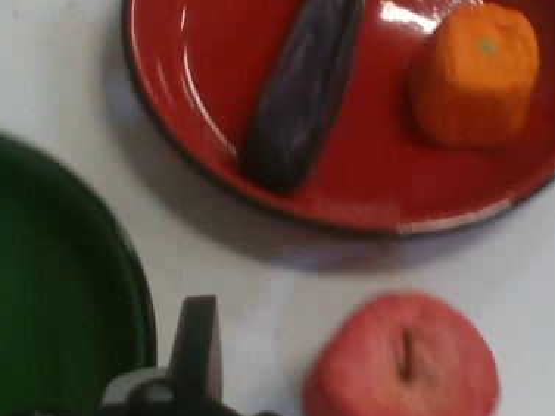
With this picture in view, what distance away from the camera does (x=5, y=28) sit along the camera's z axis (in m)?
0.459

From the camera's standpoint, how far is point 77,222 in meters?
0.386

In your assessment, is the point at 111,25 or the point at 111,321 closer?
the point at 111,321

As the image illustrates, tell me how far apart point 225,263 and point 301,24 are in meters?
0.131

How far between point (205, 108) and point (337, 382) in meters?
0.174

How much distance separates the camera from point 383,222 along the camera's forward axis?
39.5cm

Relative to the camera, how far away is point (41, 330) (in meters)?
0.379

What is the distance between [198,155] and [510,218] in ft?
0.513

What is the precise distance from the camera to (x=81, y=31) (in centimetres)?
46.3

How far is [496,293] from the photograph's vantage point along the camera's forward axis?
0.418 m

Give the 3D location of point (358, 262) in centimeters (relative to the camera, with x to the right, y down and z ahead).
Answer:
(3.8, 2.5, 41.7)

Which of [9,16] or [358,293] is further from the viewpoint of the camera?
[9,16]

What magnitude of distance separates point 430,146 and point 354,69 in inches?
2.30

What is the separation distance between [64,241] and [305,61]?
0.145 m

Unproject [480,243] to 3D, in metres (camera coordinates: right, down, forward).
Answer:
(0.096, 0.017, 0.429)

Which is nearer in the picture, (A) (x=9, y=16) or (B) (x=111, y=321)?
(B) (x=111, y=321)

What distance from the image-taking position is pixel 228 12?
47.6 cm

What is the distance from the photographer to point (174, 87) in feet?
1.444

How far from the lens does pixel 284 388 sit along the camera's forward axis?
0.385 metres

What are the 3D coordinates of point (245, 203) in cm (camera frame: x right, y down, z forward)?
(-1.5, -0.2, 41.0)

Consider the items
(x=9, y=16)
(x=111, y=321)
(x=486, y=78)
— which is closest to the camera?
(x=111, y=321)

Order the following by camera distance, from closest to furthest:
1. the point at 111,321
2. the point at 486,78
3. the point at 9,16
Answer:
the point at 111,321 < the point at 486,78 < the point at 9,16

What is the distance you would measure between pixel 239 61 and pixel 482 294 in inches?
6.66
